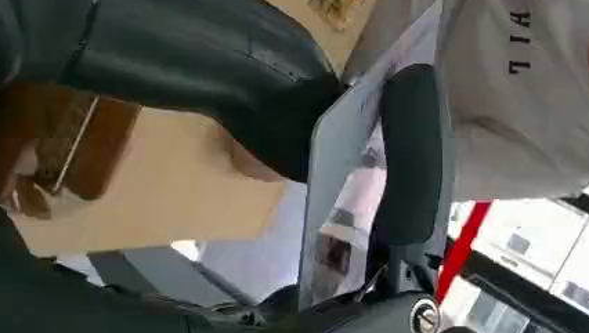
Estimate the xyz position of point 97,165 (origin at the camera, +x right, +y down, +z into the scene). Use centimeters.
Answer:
(-9.3, 0.0, 30.2)

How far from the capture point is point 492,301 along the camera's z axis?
11.749 feet

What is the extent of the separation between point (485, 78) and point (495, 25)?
78mm

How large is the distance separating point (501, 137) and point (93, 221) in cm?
61.4

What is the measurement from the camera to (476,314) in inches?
143.05

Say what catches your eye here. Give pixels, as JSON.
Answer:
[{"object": "card", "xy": [344, 148]}]

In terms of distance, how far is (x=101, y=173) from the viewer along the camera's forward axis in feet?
0.991

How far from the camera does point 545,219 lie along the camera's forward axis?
3448 mm

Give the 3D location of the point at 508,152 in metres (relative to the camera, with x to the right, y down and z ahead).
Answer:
(0.331, -0.022, 0.890)

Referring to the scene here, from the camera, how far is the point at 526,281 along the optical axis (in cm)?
334.8

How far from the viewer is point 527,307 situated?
3287mm

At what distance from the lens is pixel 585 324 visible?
3.155 metres

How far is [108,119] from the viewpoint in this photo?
0.300 meters
